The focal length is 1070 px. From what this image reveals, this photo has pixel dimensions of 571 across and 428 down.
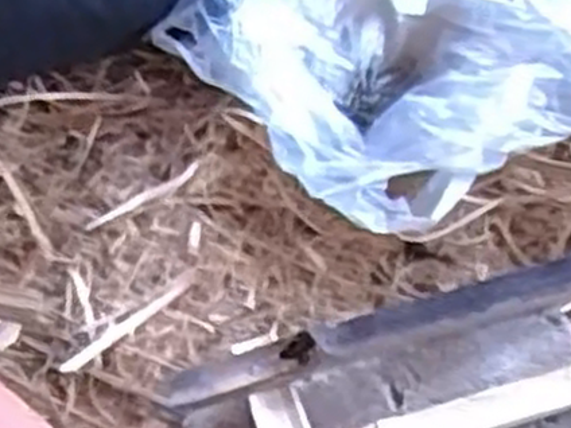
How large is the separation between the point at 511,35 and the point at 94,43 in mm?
277

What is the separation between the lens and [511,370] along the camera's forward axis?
21.21 inches

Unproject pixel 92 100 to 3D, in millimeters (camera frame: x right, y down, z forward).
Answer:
(-132, -78, 730)

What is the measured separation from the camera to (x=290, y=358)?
0.530 m

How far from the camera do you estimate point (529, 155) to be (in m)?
0.705

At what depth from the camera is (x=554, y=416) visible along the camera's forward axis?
0.514 meters

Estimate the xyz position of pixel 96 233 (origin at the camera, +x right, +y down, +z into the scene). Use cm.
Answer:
(-12.0, 1.2, 68.1)

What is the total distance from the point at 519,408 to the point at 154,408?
217 mm

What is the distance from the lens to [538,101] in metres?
0.696

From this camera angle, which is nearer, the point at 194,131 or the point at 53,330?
the point at 53,330

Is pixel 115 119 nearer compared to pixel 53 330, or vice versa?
pixel 53 330

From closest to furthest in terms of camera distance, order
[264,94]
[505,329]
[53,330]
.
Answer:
[505,329], [53,330], [264,94]

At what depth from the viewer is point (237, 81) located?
68.5cm

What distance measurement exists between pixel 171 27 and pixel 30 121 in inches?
4.73

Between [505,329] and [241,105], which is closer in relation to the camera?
[505,329]

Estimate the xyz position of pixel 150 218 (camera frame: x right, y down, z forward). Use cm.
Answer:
(-8.7, 0.3, 68.6)

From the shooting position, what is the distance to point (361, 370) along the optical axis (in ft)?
1.781

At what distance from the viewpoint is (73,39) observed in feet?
2.194

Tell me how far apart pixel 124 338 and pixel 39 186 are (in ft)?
0.427

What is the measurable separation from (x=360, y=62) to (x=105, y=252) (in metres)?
0.230

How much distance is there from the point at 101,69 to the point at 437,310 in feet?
1.109

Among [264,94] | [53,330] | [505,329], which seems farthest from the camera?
[264,94]

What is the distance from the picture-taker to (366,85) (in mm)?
770
